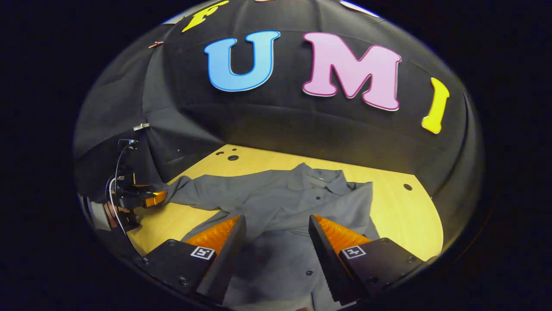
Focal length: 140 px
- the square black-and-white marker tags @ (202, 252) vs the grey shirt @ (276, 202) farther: The grey shirt.
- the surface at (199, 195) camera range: 38.2 centimetres.
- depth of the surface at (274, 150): 67.4 centimetres.
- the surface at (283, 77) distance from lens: 41.2 centimetres.
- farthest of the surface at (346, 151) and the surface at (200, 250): The surface at (346, 151).
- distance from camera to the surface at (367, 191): 35.2 centimetres.
